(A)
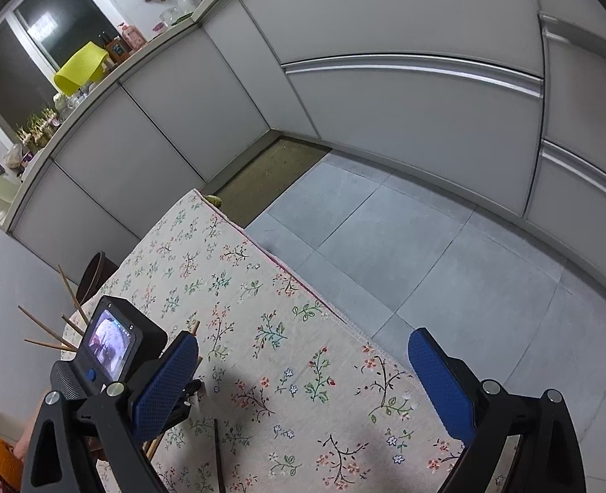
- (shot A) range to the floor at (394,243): 65.0 centimeters.
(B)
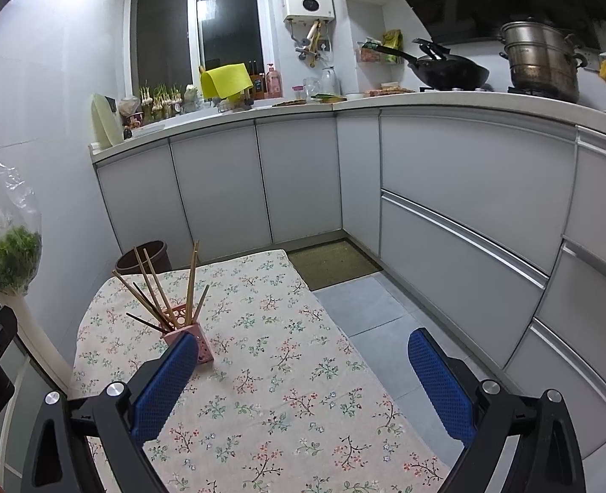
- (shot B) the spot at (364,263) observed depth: 129.9 centimeters.
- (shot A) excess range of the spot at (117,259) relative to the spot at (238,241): 60.3 centimeters.
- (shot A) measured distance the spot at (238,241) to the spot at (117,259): 98.1 centimeters.
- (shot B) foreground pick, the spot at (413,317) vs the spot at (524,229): The spot at (524,229).
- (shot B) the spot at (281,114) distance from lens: 112.6 centimeters.
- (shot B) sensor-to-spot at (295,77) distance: 153.2 centimeters.
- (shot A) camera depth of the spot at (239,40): 69.7 centimeters.
